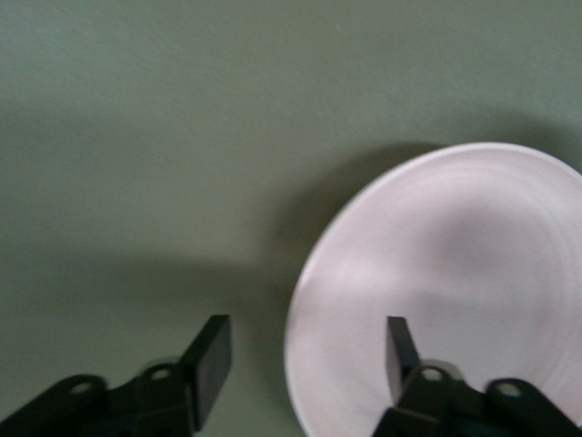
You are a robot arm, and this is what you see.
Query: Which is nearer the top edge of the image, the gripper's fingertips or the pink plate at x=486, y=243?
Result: The pink plate at x=486, y=243.
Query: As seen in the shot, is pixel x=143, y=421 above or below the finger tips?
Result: Below.
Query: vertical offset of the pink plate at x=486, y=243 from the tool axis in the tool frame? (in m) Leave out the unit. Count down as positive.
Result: -0.032
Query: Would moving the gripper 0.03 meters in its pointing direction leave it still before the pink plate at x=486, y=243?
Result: Yes.
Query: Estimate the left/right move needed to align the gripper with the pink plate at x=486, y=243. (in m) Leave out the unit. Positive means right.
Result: 0.096
